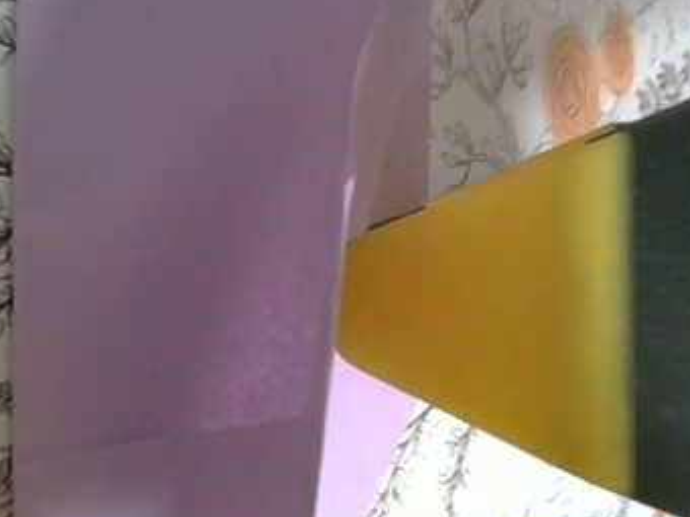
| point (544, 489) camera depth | 22.4 centimetres |
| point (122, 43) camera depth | 11.3 centimetres |
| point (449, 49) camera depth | 18.2 centimetres |
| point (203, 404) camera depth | 11.9 centimetres |
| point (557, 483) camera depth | 23.0 centimetres |
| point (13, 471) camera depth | 9.9 centimetres |
